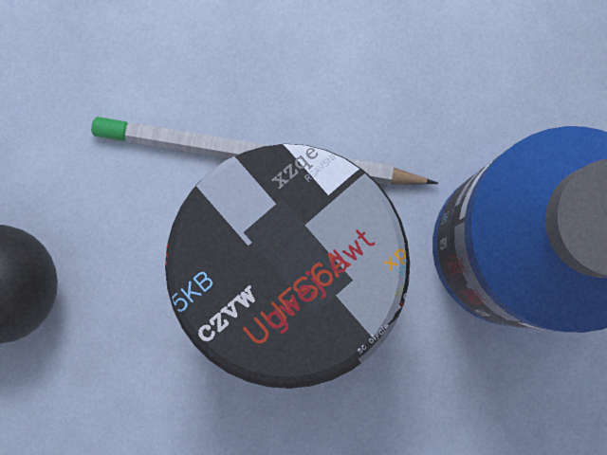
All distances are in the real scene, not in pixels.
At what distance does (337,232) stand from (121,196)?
128 mm

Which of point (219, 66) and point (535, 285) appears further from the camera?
point (219, 66)

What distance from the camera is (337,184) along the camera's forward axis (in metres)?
0.293

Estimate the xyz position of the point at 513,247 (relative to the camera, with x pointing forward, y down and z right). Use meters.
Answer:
(0.286, 0.006, 0.058)

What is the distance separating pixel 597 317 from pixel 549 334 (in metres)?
0.099

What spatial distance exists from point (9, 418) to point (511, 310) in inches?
7.78

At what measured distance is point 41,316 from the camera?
0.363 m

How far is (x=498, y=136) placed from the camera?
0.394 m

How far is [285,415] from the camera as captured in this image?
38.6 centimetres

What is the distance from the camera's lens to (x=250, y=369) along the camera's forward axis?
28.9cm

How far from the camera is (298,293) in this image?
0.291 meters

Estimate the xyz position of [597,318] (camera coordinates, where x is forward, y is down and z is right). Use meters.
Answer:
(0.292, 0.026, 0.083)

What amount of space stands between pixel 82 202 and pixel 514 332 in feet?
0.560

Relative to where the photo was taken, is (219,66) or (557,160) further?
(219,66)

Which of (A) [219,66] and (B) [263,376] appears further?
(A) [219,66]

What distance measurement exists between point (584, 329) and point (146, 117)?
0.611 ft

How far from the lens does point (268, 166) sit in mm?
293

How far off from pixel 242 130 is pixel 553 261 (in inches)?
6.11

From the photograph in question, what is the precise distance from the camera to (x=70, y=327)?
0.388 m

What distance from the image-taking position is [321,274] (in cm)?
29.1

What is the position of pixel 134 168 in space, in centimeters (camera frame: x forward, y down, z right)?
(39.3, -2.3, -6.5)
